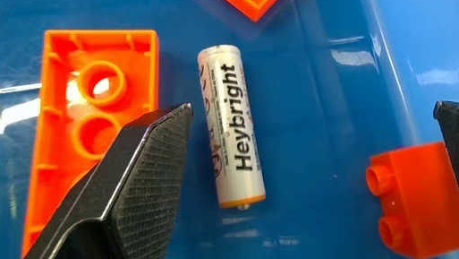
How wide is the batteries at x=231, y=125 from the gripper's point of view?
1.4 cm
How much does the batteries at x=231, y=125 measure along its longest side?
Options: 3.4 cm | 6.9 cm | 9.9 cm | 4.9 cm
4.9 cm
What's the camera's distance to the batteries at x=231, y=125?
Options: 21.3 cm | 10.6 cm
10.6 cm
